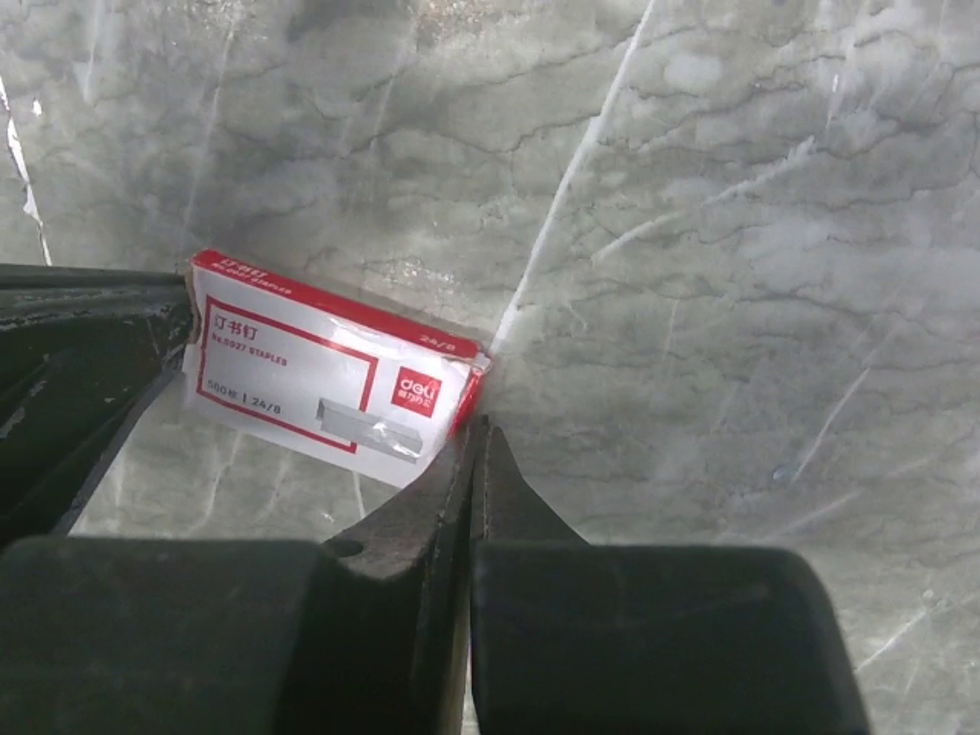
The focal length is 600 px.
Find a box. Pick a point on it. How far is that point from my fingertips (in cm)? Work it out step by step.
Where the fingertips would meet: pixel (480, 439), depth ~ 14.9 cm
Box: pixel (359, 386), depth ~ 14.1 cm
Forward = object depth - fingertip depth = 14.1 - 14.9 = -0.8 cm
Right of the fingertips ~ -2.8 cm
Down from the fingertips ~ -1.3 cm
Total distance = sqrt(forward**2 + right**2 + down**2) = sqrt((-0.8)**2 + (-2.8)**2 + (-1.3)**2) = 3.2 cm
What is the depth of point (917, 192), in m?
0.114
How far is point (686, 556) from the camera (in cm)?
3.3
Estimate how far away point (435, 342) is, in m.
0.137
